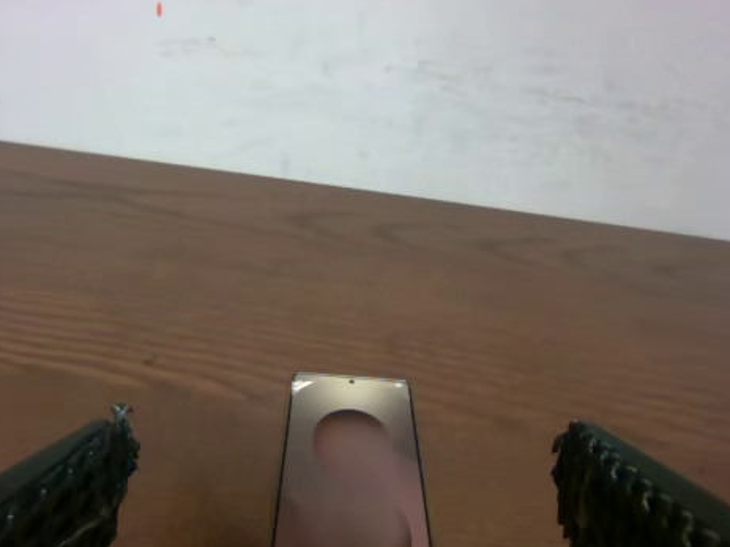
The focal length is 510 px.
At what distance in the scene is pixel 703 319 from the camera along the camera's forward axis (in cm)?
48.3

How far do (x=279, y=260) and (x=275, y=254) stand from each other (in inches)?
0.40

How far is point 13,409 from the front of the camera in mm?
280

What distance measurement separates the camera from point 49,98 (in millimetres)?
551

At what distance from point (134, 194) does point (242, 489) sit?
36.6 cm

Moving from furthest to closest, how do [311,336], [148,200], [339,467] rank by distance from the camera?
[148,200]
[311,336]
[339,467]

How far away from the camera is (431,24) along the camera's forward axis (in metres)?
0.523

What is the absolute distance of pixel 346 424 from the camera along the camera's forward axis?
31.1 centimetres

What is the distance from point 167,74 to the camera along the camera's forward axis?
1.775 feet

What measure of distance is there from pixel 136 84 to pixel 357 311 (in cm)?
36.5

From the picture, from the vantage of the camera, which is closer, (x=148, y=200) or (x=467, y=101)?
(x=148, y=200)

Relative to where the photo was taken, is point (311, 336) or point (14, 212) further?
point (14, 212)

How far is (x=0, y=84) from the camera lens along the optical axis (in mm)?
542

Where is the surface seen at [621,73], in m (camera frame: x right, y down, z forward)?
(0.276, -0.216, 0.556)

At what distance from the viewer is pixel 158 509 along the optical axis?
0.246m

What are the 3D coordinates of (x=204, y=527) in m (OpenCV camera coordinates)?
(-0.078, 0.122, 0.243)

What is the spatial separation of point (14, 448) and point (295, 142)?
41.8cm

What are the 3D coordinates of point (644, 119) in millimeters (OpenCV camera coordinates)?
(313, -174, 583)

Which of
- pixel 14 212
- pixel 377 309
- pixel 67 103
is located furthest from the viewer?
pixel 67 103

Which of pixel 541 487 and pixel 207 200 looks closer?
pixel 541 487

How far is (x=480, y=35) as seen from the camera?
531 millimetres

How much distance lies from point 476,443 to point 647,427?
0.126m

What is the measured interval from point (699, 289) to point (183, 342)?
0.505 meters
